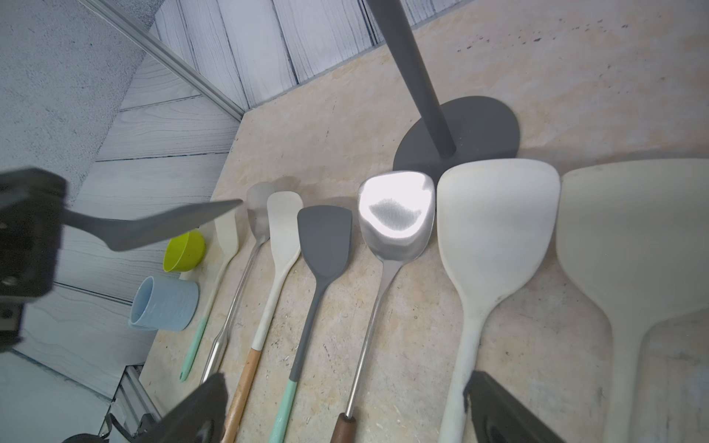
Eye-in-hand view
Compared with the jaws, is the spatula at (633, 208) on the left or the right? Answer in a sentence.
Answer: Compared with the jaws, the spatula at (633, 208) is off to the right.
How far ahead of the fingertips is the spatula at (633, 208), measured along the gripper's pointing direction? A rough figure will do. Answer in a sentence.
Answer: Along the tool axis, the spatula at (633, 208) sits beyond the tool tip by 95 millimetres.
wrist view, fingers at the spatula at (633, 208), up or down? Answer in a sentence.
Answer: In the camera picture, the vertical way to aim at the spatula at (633, 208) is up.
